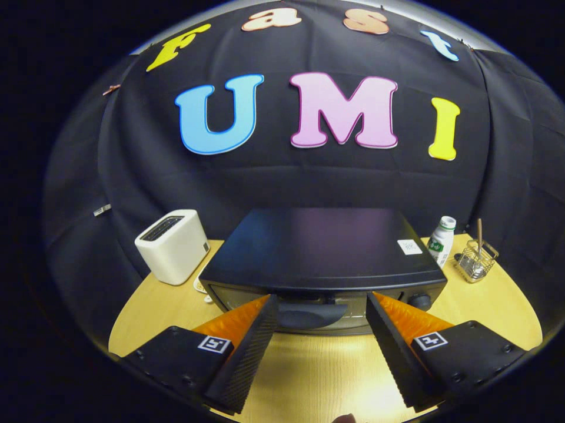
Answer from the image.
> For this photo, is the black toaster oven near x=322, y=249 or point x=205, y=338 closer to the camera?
point x=205, y=338
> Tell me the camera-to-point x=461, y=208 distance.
63.2 cm
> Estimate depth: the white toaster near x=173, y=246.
44.7 cm
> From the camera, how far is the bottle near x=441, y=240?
30.3 cm
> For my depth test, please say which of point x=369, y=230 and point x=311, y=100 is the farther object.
point x=311, y=100
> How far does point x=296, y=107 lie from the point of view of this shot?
56.5 cm
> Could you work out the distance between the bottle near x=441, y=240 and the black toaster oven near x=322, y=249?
28.5 cm
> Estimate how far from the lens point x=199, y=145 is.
64.0 cm
